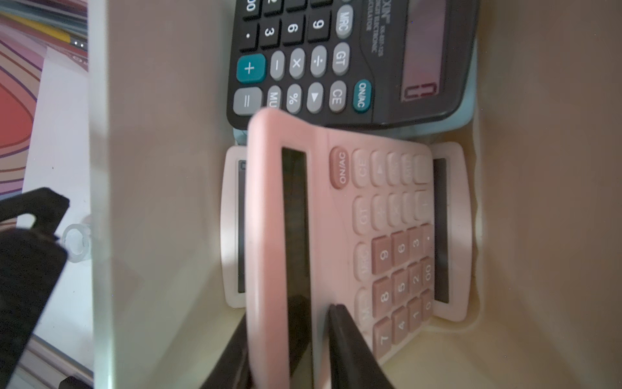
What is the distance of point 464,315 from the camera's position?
5.81 inches

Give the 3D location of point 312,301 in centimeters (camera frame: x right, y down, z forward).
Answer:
(0.4, 3.6, 7.8)

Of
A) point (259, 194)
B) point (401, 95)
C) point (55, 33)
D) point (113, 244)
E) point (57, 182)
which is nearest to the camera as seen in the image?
point (259, 194)

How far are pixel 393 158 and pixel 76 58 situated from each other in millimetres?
356

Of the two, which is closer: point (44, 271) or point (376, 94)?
point (44, 271)

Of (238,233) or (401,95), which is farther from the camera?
(238,233)

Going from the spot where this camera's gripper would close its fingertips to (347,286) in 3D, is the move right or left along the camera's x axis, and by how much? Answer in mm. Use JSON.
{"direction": "right", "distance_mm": 20}

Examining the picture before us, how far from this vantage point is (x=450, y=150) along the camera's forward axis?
0.150m

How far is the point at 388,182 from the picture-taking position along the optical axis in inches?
4.65

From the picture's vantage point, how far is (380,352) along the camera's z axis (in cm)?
11.4

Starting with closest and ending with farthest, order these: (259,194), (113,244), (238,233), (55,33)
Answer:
(259,194)
(113,244)
(238,233)
(55,33)

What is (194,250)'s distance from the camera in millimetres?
146

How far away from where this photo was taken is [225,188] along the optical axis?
163 millimetres

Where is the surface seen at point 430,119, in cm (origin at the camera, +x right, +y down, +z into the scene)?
(7.2, -3.8, 12.0)

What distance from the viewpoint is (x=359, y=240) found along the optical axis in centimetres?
10.3

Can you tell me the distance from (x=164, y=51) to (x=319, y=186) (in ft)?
0.422

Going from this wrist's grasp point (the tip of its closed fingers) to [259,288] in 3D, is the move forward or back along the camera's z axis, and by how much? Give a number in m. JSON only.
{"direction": "back", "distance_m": 0.032}

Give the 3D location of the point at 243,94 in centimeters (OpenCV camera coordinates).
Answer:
(-4.1, -6.7, 15.8)

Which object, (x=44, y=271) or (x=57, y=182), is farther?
(x=57, y=182)

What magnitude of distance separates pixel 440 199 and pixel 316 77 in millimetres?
116

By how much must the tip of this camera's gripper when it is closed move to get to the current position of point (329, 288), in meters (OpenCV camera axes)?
(0.011, -0.016, -0.010)

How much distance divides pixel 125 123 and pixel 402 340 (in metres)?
0.189

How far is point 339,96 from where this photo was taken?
5.36 inches

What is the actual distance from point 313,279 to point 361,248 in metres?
0.033

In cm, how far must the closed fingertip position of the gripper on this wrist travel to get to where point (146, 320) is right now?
8.4

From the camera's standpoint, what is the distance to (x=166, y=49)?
0.133m

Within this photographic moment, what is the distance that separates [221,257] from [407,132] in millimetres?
153
